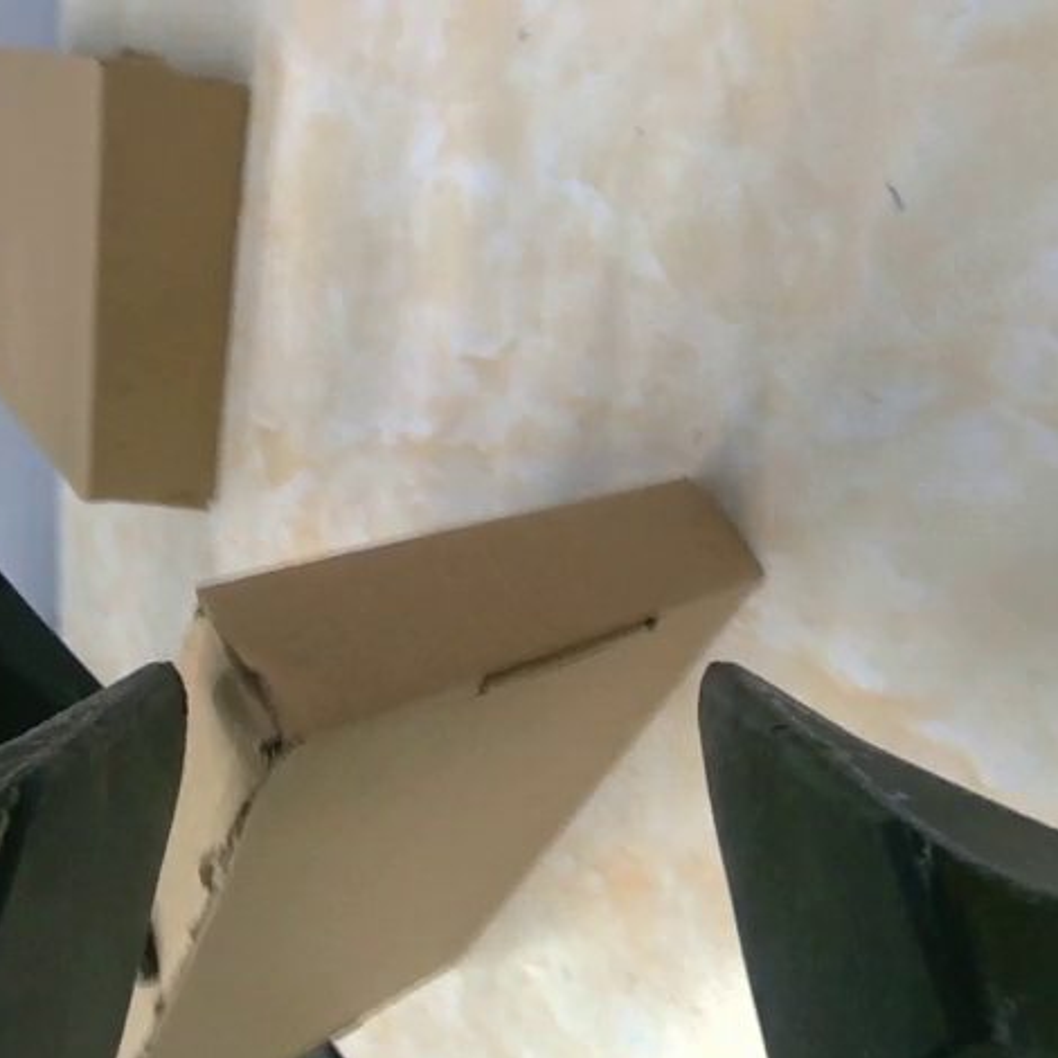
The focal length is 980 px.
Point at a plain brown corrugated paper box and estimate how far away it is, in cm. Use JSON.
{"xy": [100, 140], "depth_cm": 37.6}
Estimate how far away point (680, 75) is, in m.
0.23
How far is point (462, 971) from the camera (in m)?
0.34
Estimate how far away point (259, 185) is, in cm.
40.4
